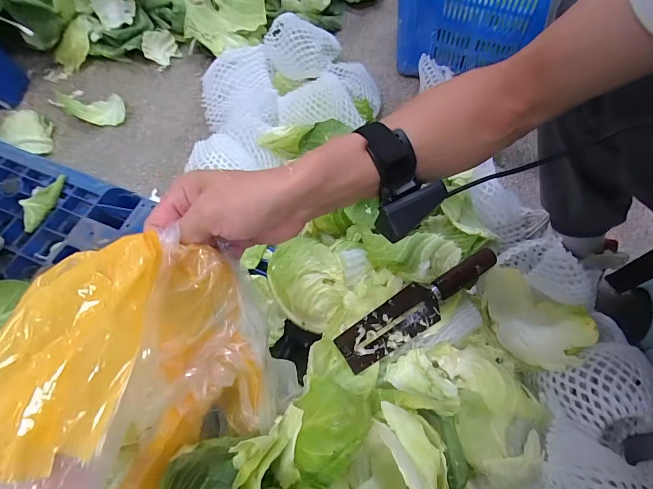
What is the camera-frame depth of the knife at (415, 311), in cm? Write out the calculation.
Edge pixels: (345, 357), (495, 253)
Real span across the view ~ 24.0 cm
Span in pixels = sqrt((495 - 345)**2 + (357 - 253)**2) = 183 px
Focal length ~ 340 px
Depth = focal length * real span / span in pixels = 340 * 24.0 / 183 = 44.6 cm
